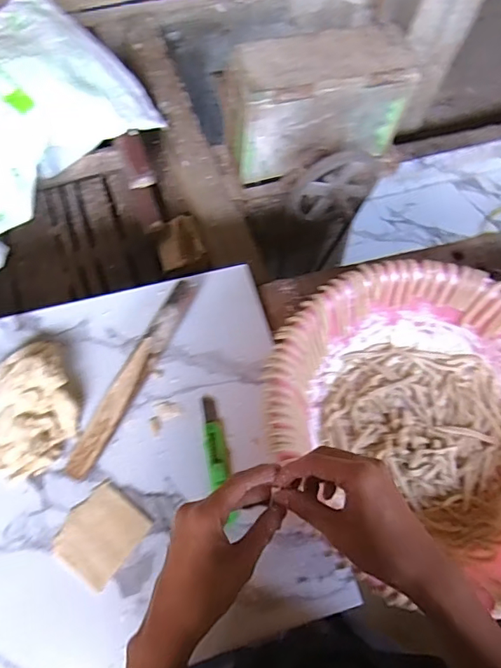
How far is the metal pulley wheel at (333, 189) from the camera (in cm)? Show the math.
Edges: (288, 210), (379, 160)
Actual size ≈ 22.5 cm
Size in pixels = √((379 - 288)² + (210 - 160)²) = 104 px
Focal length ≈ 500 px
Distance = focal length × actual size / size in pixels = 500 × 22.5 / 104 = 108.2 cm
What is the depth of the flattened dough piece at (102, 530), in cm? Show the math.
Edges: (129, 498), (70, 569)
Actual size ≈ 11.4 cm
Size in pixels = √((129 - 70)² + (569 - 498)²) = 92 px
Distance = focal length × actual size / size in pixels = 500 × 11.4 / 92 = 62.0 cm
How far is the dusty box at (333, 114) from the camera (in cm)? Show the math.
Edges: (224, 119), (418, 80)
Actual size ≈ 40.6 cm
Size in pixels = √((418 - 224)² + (119 - 80)²) = 198 px
Distance = focal length × actual size / size in pixels = 500 × 40.6 / 198 = 102.5 cm
